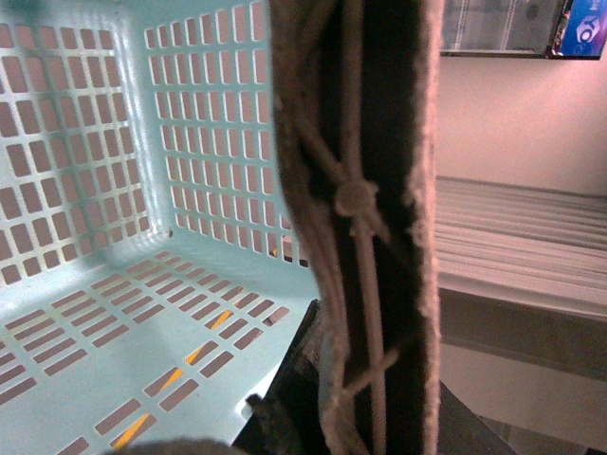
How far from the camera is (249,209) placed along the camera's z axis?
30.9 centimetres

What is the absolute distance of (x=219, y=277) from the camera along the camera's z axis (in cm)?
31.5

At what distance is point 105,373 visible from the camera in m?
0.236

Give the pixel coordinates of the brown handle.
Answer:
[313, 190]

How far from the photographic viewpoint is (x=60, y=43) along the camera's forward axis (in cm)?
26.0

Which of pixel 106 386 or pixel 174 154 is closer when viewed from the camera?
pixel 106 386

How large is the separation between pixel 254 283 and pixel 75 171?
0.163m

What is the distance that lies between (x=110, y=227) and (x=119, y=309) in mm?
80

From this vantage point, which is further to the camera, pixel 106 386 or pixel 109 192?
pixel 109 192

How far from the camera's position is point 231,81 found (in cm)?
27.1

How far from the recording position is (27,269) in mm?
278

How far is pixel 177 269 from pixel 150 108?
0.138 meters

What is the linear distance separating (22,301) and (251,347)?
178mm

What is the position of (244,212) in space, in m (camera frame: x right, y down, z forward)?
(-0.048, -0.016, 0.313)

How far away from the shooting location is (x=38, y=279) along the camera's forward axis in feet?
0.935

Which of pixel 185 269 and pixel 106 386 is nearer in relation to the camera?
pixel 106 386

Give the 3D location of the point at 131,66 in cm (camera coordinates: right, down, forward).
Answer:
(-13.7, -13.2, 29.9)

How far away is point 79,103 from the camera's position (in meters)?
0.279
